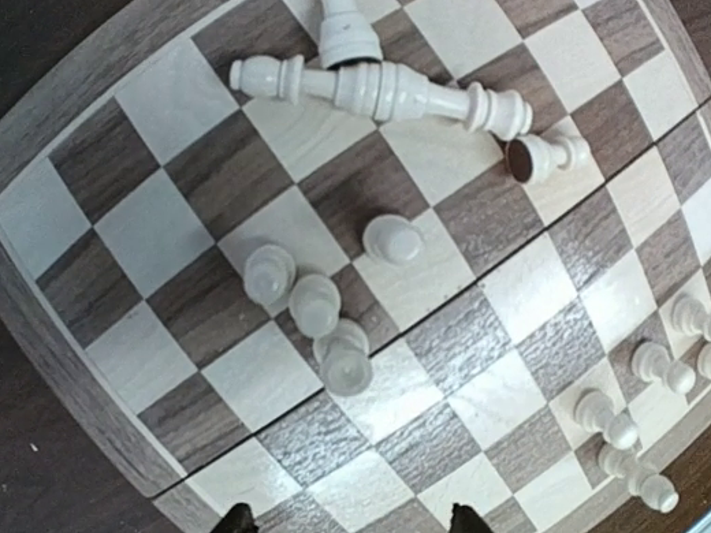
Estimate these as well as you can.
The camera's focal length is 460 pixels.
### What's the depth of the spot at pixel x=249, y=438 in this frame? Give it in cm.
About 14.8 cm.

### Checking: how far is the spot at pixel x=572, y=130 from the spot at pixel x=428, y=116? Give it in cm.
About 5.3 cm.

### Determine whether the spot at pixel x=157, y=500 is positioned at a distance of less than 30 cm from the camera. (Y/N)
Y.

### how far between the spot at pixel x=75, y=339 and the spot at pixel x=90, y=155
Give it in cm.
About 6.2 cm.

### How far back from the lens is the spot at pixel x=428, y=116? Give it in cm.
About 13.9 cm.

